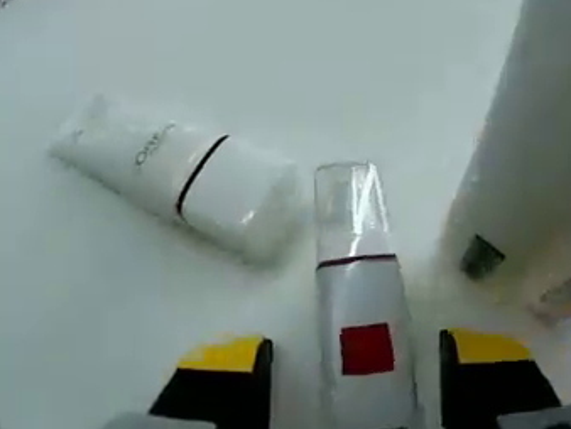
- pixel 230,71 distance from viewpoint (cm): 22
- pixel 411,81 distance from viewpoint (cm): 19
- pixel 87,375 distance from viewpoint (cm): 13
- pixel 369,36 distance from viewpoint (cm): 22
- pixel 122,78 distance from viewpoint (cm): 24
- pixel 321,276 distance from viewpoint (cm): 11
